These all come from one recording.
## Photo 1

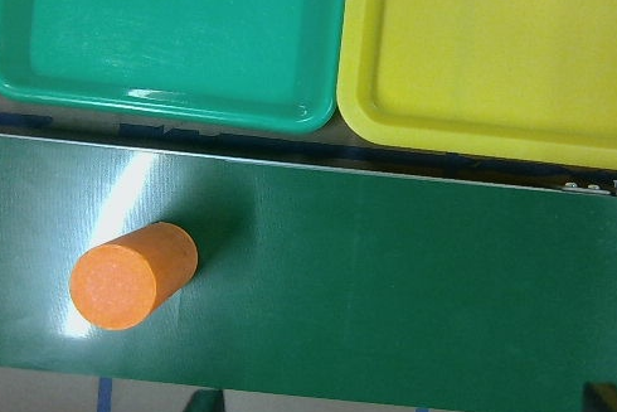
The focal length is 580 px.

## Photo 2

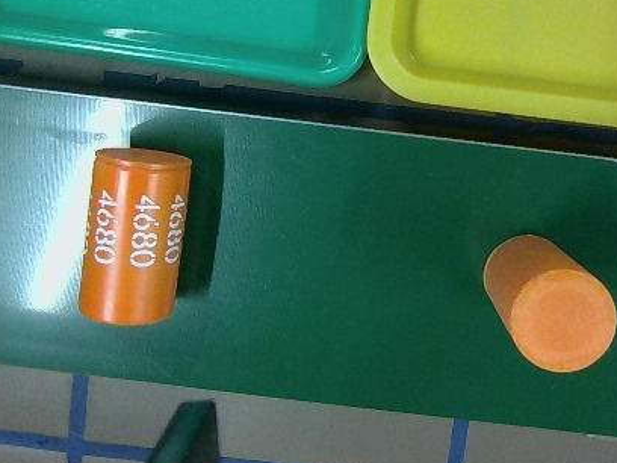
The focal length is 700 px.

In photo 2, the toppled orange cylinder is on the right.
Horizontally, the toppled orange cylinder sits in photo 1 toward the left.
